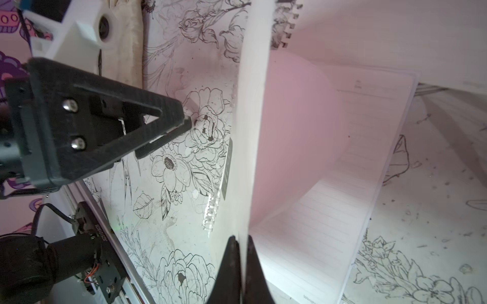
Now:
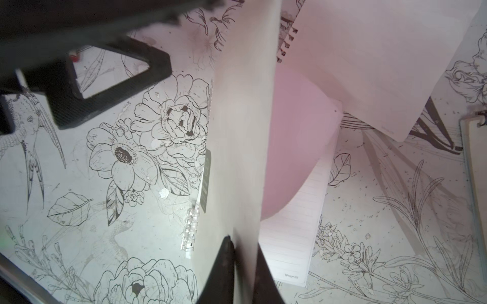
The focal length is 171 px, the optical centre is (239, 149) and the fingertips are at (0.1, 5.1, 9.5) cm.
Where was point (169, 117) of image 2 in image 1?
[195, 127]
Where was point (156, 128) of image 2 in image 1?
[188, 138]
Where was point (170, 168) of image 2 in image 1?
[198, 171]
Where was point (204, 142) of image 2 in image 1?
[222, 145]
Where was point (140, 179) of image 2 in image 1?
[179, 182]
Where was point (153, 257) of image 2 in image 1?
[190, 251]
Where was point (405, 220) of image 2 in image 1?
out of view
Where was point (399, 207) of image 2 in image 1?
out of view
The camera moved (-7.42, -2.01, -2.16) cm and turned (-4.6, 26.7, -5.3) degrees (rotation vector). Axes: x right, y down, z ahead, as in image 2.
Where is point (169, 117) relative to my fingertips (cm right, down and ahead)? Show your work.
In image 1: (195, 127)
Lens distortion: small
With the camera's turn undone = (195, 127) rotated by (4.6, -26.7, 5.3) degrees = (92, 95)
Parallax in x = 92 − 169 = -77 px
Pixels from centre = 92 − 239 = -147 px
Depth = (focal length × move right − pixels from centre × move ahead) ÷ parallax = (171 × (-7.42) − (-147) × (-2.16)) ÷ (-77) = (-1268.82 − 317.52) ÷ (-77) = -1586.34 ÷ (-77) = 20.6 cm
Right of the camera ≈ -8.3 cm
Down from the camera ≈ -3.6 cm
Offset = (right, down, depth) − fingertips = (-8.3, -3.6, 20.6) − (0.1, 5.1, 9.5) = (-8.4, -8.7, 11.1) cm
Between the fingers? no
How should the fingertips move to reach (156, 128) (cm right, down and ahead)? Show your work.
In image 1: (188, 138)
Lens distortion: small
With the camera's turn undone = (188, 138) rotated by (4.6, -26.7, 5.3) degrees = (79, 107)
Parallax in x = 79 − 156 = -77 px
Pixels from centre = 79 − 239 = -160 px
Depth = (focal length × move right − pixels from centre × move ahead) ÷ parallax = (171 × (-7.42) − (-160) × (-2.16)) ÷ (-77) = (-1268.82 − 345.6) ÷ (-77) = -1614.42 ÷ (-77) = 21.0 cm
Right of the camera ≈ -10.1 cm
Down from the camera ≈ -2.3 cm
Offset = (right, down, depth) − fingertips = (-10.1, -2.3, 21.0) − (0.1, 5.1, 9.5) = (-10.2, -7.4, 11.5) cm
Between the fingers? no
